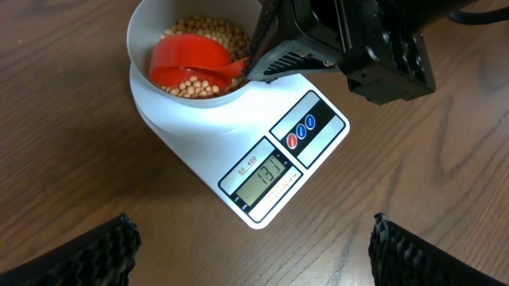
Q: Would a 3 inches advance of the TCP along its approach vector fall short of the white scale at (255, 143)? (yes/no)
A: Yes.
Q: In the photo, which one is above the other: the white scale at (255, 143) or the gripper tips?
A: The white scale at (255, 143).
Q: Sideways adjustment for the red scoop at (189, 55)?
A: Left: 1.8 inches.
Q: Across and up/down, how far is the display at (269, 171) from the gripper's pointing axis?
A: Right: 0.5 inches, then down: 2.6 inches.
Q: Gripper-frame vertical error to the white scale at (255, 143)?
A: Down: 1.6 inches.
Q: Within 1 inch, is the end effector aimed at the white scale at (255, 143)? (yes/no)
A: No.
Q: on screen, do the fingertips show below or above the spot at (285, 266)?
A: Above.
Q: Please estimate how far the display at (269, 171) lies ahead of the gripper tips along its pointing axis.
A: 5.7 inches.
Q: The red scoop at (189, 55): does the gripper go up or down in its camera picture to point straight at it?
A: Up.
